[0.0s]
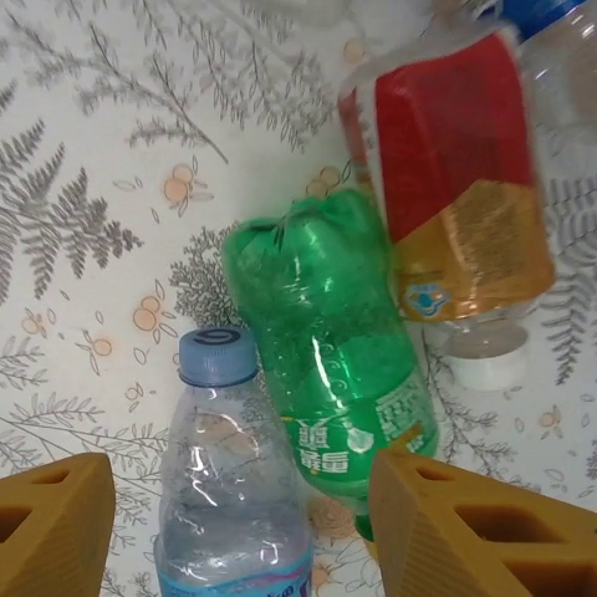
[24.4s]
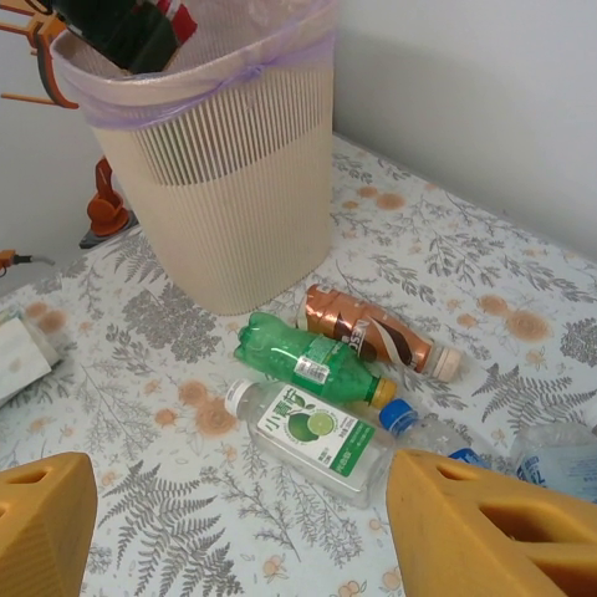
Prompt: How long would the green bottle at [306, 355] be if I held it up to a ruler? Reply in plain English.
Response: close to 151 mm

